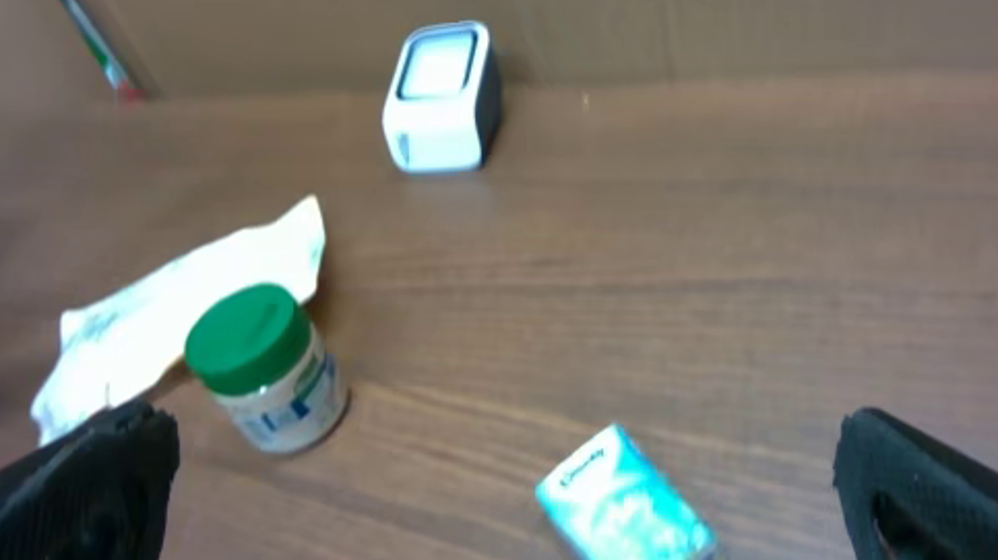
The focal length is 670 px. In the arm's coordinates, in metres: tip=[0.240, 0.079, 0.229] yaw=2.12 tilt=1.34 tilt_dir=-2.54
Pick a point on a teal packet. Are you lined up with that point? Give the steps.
Teal packet: pixel (622, 517)
Where the gripper would land, going straight down: below the image
Error right in the image ≈ -0.004 m
Error up in the image ≈ 0.091 m
Image right, in the arm's axes = (cos(yaw), sin(yaw)) = (cos(2.12), sin(2.12)) = (-0.522, 0.853)
Image up, in the arm's axes = (-sin(yaw), cos(yaw)) = (-0.853, -0.522)
Move = error right × image right + error up × image up = -0.004 × (-0.522, 0.853) + 0.091 × (-0.853, -0.522) = (-0.076, -0.051) m
Target = tip + move = (0.240, 0.079) + (-0.076, -0.051) = (0.164, 0.028) m
Distance to move = √((-0.076)² + (-0.051)²) = 0.092 m
Lined up (within 0.02 m)? 0.092 ≥ 0.02, so no
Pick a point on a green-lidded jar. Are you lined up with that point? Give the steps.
Green-lidded jar: pixel (261, 360)
Where the gripper would land, going straight down: below the image
Error right in the image ≈ -0.184 m
Error up in the image ≈ 0.173 m
Image right, in the arm's axes = (cos(yaw), sin(yaw)) = (cos(2.12), sin(2.12)) = (-0.522, 0.853)
Image up, in the arm's axes = (-sin(yaw), cos(yaw)) = (-0.853, -0.522)
Move = error right × image right + error up × image up = -0.184 × (-0.522, 0.853) + 0.173 × (-0.853, -0.522) = (-0.052, -0.247) m
Target = tip + move = (0.240, 0.079) + (-0.052, -0.247) = (0.188, -0.168) m
Distance to move = √((-0.052)² + (-0.247)²) = 0.252 m
Lined up (within 0.02 m)? 0.252 ≥ 0.02, so no
